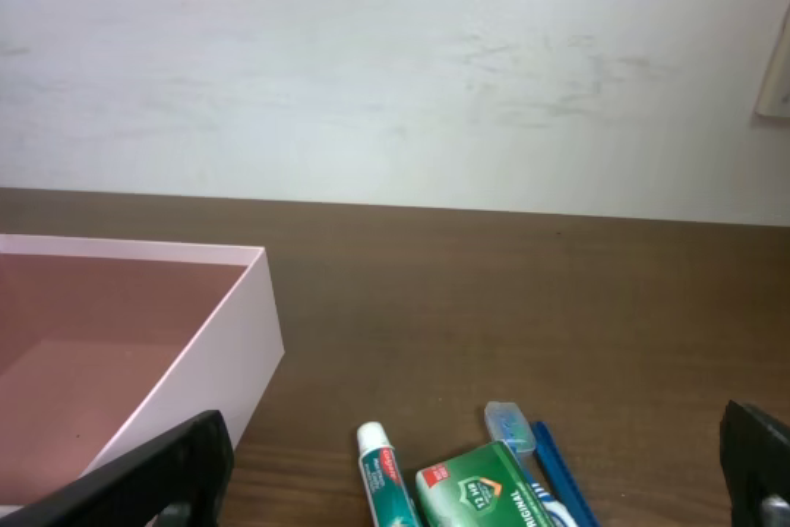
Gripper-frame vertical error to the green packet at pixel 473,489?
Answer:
Down by 13.4 centimetres.
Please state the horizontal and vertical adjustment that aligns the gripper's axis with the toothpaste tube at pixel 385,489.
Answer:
Left by 3.9 centimetres, then down by 14.1 centimetres.
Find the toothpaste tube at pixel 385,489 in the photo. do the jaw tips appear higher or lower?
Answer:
Higher.
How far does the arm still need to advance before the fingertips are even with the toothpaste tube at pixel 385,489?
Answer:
~10.4 centimetres.
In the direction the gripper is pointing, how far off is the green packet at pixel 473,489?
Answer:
~9.9 centimetres.
